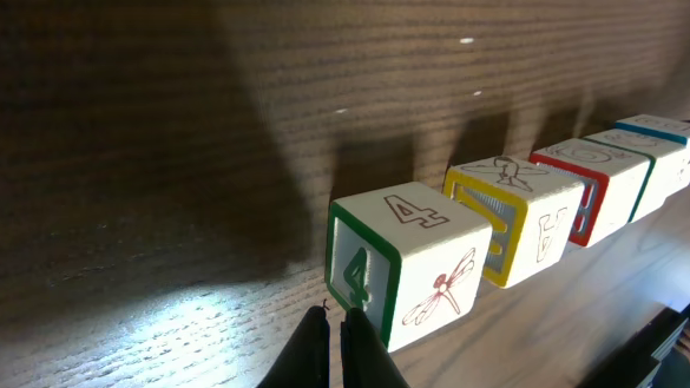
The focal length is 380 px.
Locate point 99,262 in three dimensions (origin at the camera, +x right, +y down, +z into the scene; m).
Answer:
(-0.049, 0.014, 0.074)

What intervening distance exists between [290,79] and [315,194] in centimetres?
3.0

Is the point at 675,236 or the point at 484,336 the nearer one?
the point at 484,336

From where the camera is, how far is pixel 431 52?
0.338 ft

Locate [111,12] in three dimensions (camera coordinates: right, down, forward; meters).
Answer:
(-0.038, -0.029, 0.060)

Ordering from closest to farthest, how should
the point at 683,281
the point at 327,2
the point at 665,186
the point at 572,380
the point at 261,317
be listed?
the point at 327,2 → the point at 261,317 → the point at 665,186 → the point at 572,380 → the point at 683,281

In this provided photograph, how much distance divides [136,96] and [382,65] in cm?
5.7

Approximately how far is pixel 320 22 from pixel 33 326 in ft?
0.273

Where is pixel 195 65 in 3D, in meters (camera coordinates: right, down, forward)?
(-0.028, -0.024, 0.071)

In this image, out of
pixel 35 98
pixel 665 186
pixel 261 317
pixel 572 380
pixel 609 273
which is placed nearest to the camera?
pixel 35 98

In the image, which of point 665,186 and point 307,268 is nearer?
point 307,268

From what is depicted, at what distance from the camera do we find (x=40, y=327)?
72 mm

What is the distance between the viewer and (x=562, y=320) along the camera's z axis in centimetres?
26.0

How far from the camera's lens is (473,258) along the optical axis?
96 millimetres

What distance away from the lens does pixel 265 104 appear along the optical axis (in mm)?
82

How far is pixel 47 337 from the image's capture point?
7.4cm

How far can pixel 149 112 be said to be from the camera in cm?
6.9

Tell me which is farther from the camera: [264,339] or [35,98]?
[264,339]

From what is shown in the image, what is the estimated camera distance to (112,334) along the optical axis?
8.1 centimetres

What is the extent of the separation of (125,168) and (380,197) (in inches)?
2.39

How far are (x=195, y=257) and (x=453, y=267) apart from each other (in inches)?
2.37

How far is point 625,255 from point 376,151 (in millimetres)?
274

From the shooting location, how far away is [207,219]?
84 millimetres
